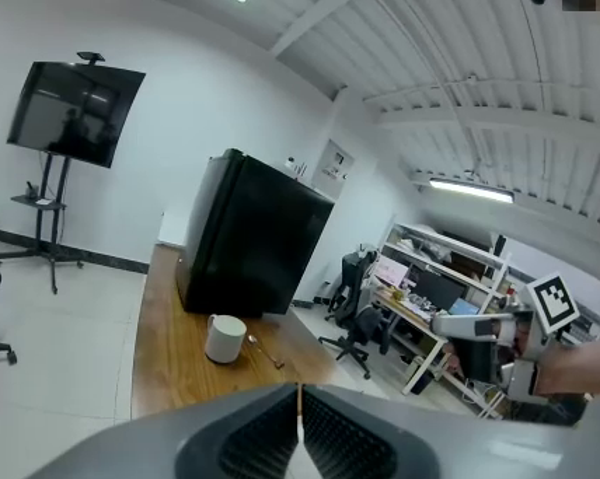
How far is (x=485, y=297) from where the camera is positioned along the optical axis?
318.0 cm

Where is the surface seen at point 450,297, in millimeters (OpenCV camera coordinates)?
(1869, 646, 2219)

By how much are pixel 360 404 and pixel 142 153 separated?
235.3 centimetres

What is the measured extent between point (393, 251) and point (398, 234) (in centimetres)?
33.2

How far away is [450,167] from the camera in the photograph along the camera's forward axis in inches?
114.37

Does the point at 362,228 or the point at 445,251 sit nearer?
the point at 362,228

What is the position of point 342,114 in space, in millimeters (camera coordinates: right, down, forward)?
(515, -1559, 2492)

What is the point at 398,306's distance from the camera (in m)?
2.243

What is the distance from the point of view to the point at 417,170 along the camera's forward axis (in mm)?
3652

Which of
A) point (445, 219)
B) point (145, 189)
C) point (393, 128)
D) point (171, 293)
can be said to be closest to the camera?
point (171, 293)

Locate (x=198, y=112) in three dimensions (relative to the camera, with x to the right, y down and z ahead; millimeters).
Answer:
(-949, -1251, 1841)

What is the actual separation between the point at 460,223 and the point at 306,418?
16.170 ft

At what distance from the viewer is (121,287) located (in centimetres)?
155.4

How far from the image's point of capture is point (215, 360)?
0.420m

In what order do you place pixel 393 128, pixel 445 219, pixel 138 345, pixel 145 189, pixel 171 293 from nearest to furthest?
pixel 138 345
pixel 171 293
pixel 145 189
pixel 393 128
pixel 445 219

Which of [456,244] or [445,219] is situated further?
[445,219]

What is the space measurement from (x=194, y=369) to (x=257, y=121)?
234.5 cm

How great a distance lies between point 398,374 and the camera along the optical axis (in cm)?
204.6

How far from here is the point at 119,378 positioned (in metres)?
0.786

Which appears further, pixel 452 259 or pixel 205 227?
pixel 452 259

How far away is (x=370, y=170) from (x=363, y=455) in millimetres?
3268

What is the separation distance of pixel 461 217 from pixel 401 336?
2.508 metres

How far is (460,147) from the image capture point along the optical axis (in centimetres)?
235.3
